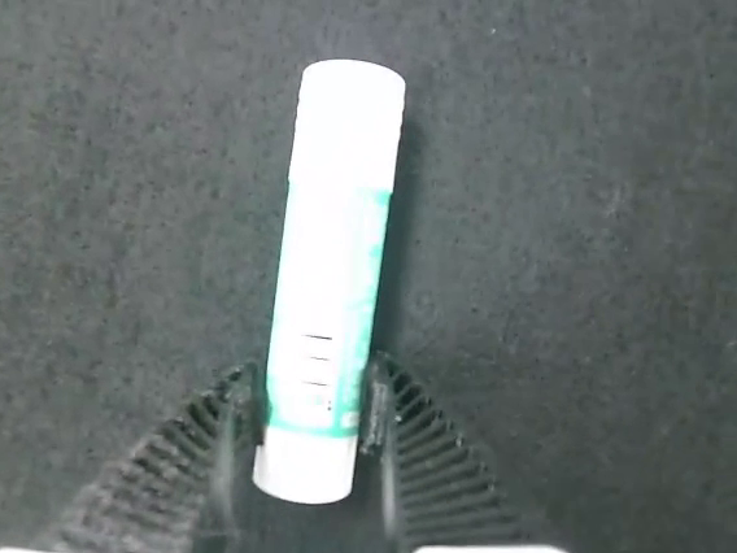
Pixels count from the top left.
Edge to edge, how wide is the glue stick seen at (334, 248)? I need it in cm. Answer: It's about 2.3 cm across.
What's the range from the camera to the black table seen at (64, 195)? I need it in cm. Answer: Roughly 16.6 cm from the viewpoint.
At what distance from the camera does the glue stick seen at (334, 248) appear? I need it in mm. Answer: The camera is 134 mm from the glue stick seen at (334, 248).
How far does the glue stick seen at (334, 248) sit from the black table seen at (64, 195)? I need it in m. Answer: 0.083 m
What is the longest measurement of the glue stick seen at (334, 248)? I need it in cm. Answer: Roughly 9.9 cm at its longest.
